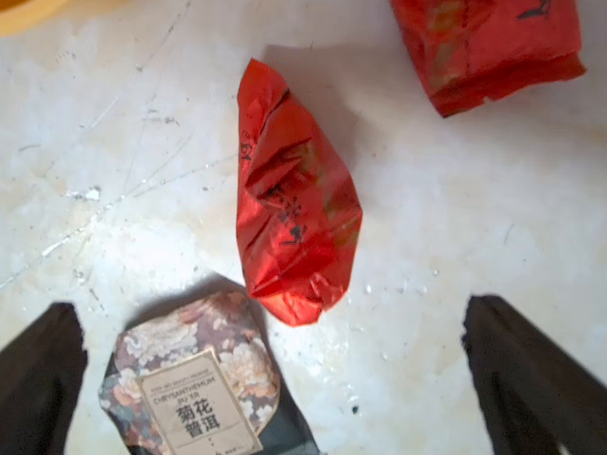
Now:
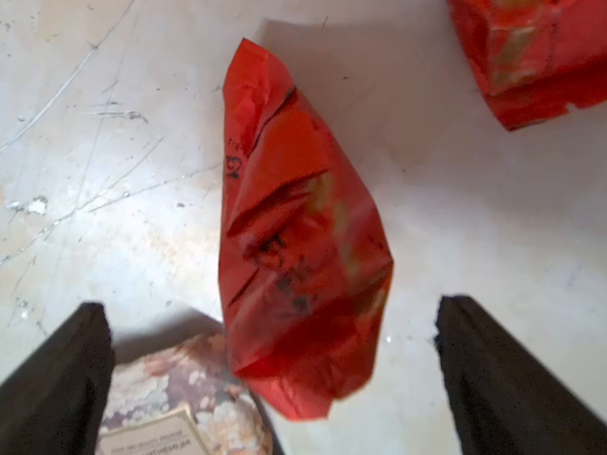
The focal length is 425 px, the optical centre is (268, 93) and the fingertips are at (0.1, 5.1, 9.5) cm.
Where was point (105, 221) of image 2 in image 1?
[147, 204]
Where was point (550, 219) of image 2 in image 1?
[486, 188]
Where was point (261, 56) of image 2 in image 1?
[264, 70]
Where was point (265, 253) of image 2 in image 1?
[270, 195]
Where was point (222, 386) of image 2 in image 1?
[239, 330]
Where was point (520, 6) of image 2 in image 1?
[443, 29]
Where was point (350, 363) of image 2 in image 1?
[332, 279]
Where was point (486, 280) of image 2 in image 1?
[441, 239]
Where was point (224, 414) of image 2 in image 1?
[241, 354]
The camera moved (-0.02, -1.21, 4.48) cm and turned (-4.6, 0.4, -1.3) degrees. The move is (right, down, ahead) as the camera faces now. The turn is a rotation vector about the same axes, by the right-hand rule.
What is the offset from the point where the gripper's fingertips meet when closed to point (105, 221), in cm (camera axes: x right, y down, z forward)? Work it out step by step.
In image 1: (147, 204)
Lens distortion: small
With the camera's turn undone = (147, 204) rotated by (4.6, -0.4, 1.3) degrees = (144, 166)
Parallax in y = 166 - 221 = -55 px
Pixels from centre = 166 - 93 = 73 px
Depth = (focal length · move down - pixels from centre · move ahead) / parallax = (425 · (-1.21) - 73 · 4.48) / (-55) = (-514.25 - 327.04) / (-55) = -841.29 / (-55) = 15.3 cm
Right of the camera ≈ -5.9 cm
Down from the camera ≈ 4.3 cm
From the fingertips = (right, down, depth) - fingertips = (-5.9, 4.3, 15.3) - (0.1, 5.1, 9.5) = (-6.0, -0.8, 5.8) cm
Between the fingers? no
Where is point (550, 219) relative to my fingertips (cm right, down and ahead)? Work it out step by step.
In image 1: (486, 188)
Lens distortion: small
With the camera's turn undone = (486, 188) rotated by (4.6, -0.4, 1.3) degrees = (477, 157)
Parallax in x = 477 - 550 = -73 px
Pixels from centre = 477 - 268 = 209 px
Depth = (focal length · move right - pixels from centre · move ahead) / parallax = (425 · (-0.02) - 209 · 4.48) / (-73) = (-8.5 - 936.32) / (-73) = -944.82 / (-73) = 12.9 cm
Right of the camera ≈ 8.6 cm
Down from the camera ≈ 3.6 cm
From the fingertips = (right, down, depth) - fingertips = (8.6, 3.6, 12.9) - (0.1, 5.1, 9.5) = (8.5, -1.5, 3.4) cm
Between the fingers? no
